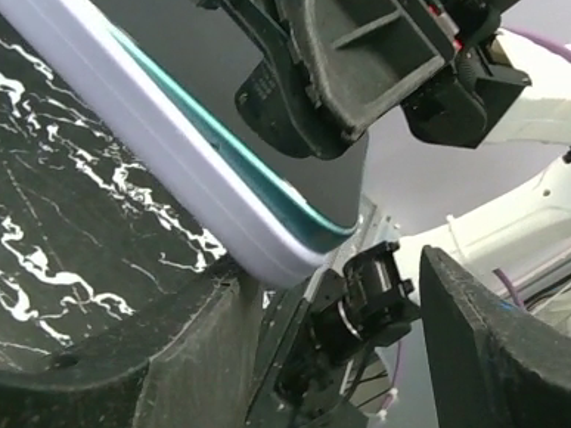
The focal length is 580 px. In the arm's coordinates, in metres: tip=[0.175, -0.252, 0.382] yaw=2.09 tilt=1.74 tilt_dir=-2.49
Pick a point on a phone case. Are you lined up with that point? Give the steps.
Phone case: at (95, 56)
Spot straight below the gripper: below the picture
Gap right in the picture ≈ -0.073 m
Gap up in the picture ≈ -0.013 m, ignoring height (the point only appears above the landing spot because of the viewpoint)
Picture right, in the arm's axes = (cos(yaw), sin(yaw)) = (cos(2.09), sin(2.09)) = (-0.496, 0.868)
Picture up, in the arm's axes = (-sin(yaw), cos(yaw)) = (-0.868, -0.496)
Move = gap right * picture right + gap up * picture up = -0.073 * (-0.496, 0.868) + (-0.013) * (-0.868, -0.496) = (0.047, -0.057) m
Goal = tip + move = (0.175, -0.252) + (0.047, -0.057) = (0.222, -0.309) m
Length of the move = sqrt(0.047^2 + (-0.057)^2) = 0.074 m
Lined up (within 0.02 m)? 0.074 >= 0.02, so no
